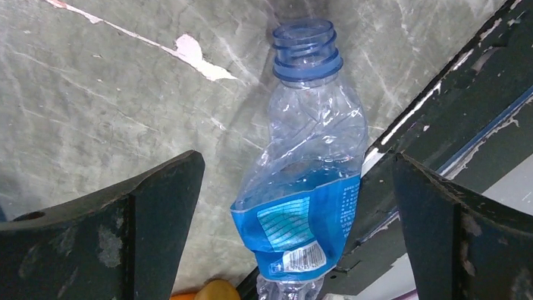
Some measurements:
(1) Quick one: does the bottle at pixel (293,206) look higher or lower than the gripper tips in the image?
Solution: lower
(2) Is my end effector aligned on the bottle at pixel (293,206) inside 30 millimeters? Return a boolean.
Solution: false
